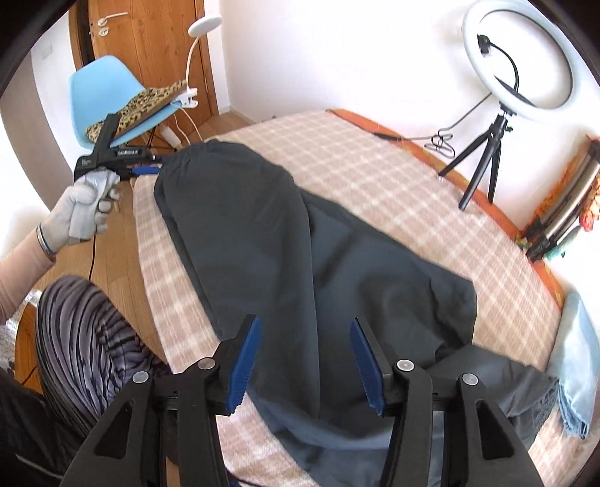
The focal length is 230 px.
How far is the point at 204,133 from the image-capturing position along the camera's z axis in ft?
4.273

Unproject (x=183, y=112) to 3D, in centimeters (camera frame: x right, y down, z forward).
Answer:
(-80.9, -99.8, 118.5)

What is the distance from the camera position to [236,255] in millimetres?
278

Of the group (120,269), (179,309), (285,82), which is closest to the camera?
(179,309)

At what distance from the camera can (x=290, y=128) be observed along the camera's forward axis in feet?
1.672

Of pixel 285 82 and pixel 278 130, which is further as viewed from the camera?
pixel 285 82

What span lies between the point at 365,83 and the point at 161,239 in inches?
25.84

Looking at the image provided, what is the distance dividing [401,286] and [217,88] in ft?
6.179

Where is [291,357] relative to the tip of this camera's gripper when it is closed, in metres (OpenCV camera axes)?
(-0.011, 0.058, 0.081)

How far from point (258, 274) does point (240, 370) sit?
190 mm

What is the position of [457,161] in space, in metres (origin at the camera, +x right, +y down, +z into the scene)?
(0.304, -0.192, 0.348)

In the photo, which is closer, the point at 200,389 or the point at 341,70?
the point at 200,389

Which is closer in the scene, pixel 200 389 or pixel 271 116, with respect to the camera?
pixel 200 389

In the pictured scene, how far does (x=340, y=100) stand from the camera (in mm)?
630

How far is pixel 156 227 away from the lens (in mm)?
324

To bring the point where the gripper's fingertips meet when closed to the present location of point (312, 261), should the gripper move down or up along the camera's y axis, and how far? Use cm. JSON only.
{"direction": "up", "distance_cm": 3.4}

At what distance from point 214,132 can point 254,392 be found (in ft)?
5.150

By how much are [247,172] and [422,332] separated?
36.0 cm

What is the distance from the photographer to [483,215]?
1.123 ft

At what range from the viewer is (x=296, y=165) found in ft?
1.323

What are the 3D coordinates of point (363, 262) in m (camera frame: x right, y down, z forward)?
(0.073, 0.003, 0.269)

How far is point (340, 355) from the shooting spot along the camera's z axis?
215 millimetres

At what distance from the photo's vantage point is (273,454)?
0.163 meters

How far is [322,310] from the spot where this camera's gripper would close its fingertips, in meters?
0.115

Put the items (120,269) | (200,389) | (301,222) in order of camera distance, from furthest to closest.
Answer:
1. (120,269)
2. (301,222)
3. (200,389)

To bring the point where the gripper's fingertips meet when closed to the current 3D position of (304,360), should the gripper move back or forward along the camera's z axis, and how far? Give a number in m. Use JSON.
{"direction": "forward", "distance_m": 0.076}

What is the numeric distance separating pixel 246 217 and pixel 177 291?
5.41 inches
